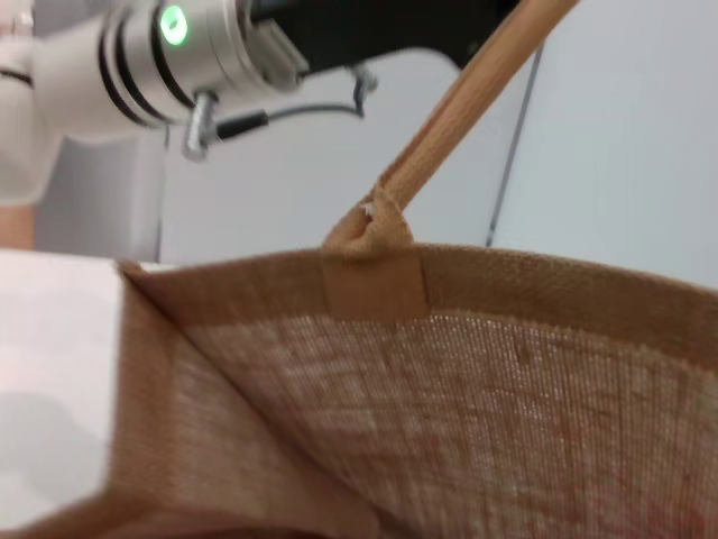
Query: Give me the range from the camera to the spot at (506, 186). A rough figure will do.
Result: 836 millimetres
Query: What's the range from the camera to the spot at (638, 148)? A rough figure will do.
Result: 595 millimetres
Query: Estimate the distance between the camera and the spot at (634, 252). A rough figure will do.
Result: 589 millimetres
Query: What's the distance to the spot at (675, 37) from the camera position? A rough figure will do.
Result: 559 millimetres
Query: Is the spot at (672, 134) nearer than 300 millimetres to the camera or not?
Result: nope
